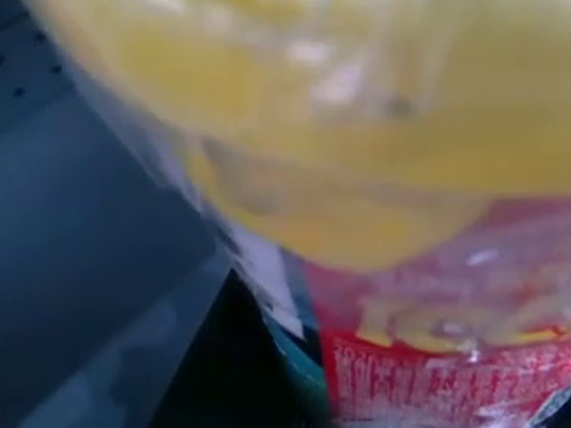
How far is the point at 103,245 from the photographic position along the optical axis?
32.1 centimetres

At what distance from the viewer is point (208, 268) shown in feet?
1.03

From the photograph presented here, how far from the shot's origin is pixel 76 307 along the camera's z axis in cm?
30.2

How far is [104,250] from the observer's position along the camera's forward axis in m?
0.32

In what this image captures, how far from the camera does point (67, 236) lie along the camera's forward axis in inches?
12.71

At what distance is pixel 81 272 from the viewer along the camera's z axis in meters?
0.31

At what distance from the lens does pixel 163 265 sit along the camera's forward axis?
1.032 ft

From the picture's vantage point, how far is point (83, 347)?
291mm

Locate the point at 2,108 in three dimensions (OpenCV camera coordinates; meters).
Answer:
(-0.153, -0.058, 0.339)

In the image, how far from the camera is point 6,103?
340 mm
